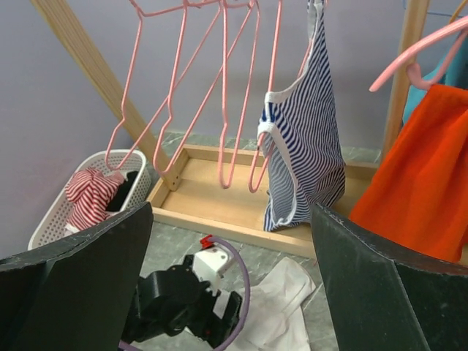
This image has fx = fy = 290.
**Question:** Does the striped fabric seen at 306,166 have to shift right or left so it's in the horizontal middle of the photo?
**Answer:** Left

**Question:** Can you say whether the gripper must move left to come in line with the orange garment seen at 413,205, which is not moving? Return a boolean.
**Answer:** False

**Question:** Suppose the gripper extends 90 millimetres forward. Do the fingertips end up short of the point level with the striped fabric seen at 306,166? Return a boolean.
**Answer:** True

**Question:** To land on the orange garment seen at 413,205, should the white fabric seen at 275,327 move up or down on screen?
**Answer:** Up

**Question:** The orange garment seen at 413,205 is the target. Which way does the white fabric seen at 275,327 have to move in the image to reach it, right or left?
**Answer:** Right

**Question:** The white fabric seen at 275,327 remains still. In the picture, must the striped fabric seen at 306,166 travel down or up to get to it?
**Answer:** Down

